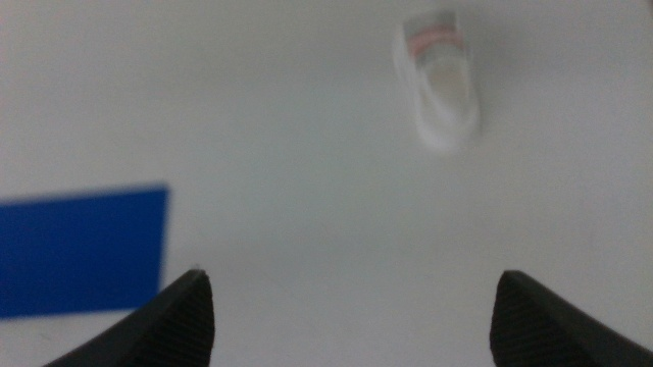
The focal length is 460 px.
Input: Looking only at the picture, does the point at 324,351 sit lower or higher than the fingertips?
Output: Lower.
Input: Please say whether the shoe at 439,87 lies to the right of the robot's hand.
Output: Yes.
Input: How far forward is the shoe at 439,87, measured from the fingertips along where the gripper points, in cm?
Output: 24.3
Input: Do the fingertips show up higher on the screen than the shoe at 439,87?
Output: No.
